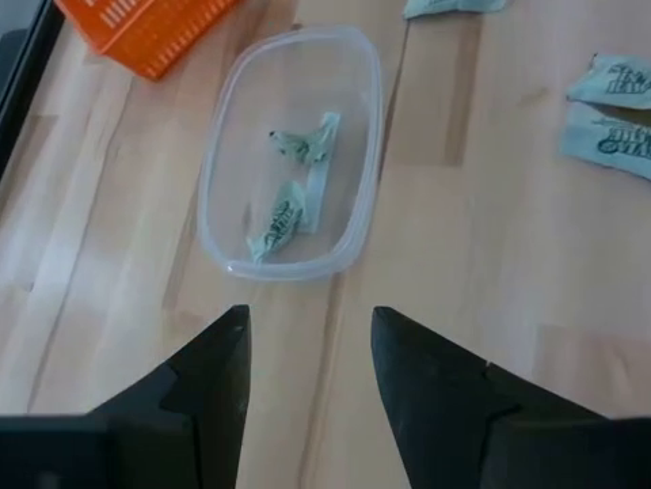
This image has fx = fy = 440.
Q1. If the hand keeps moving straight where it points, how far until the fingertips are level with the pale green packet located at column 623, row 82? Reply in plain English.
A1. The forward distance from the fingertips along the approach axis to the pale green packet located at column 623, row 82 is 0.130 m.

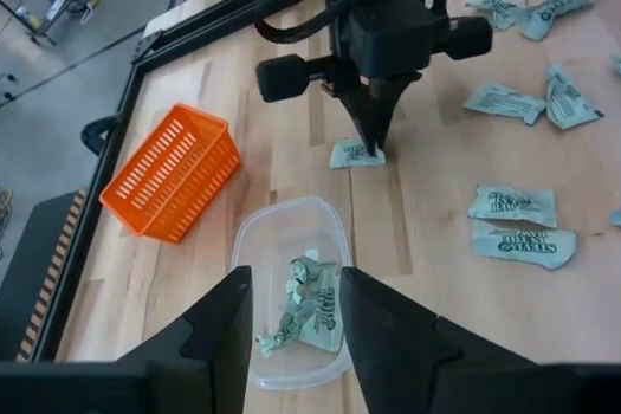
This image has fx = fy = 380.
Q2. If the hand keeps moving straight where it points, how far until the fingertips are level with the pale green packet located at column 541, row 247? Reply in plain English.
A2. The forward distance from the fingertips along the approach axis to the pale green packet located at column 541, row 247 is 0.133 m.

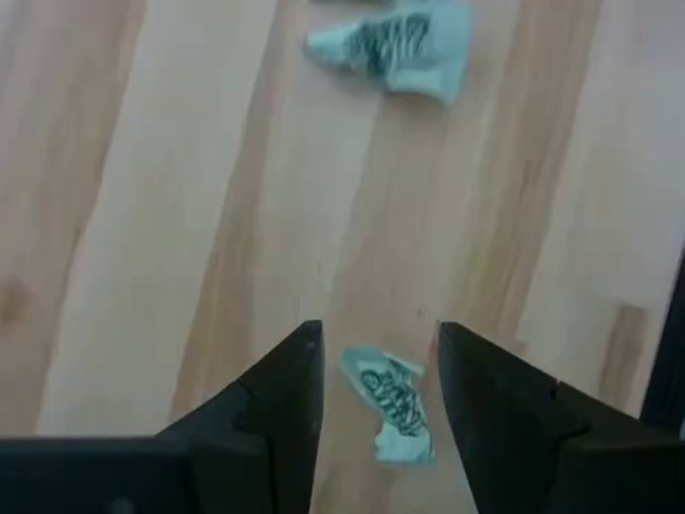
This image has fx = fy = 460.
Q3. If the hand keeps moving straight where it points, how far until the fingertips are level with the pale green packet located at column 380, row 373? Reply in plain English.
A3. The forward distance from the fingertips along the approach axis to the pale green packet located at column 380, row 373 is 0.057 m.

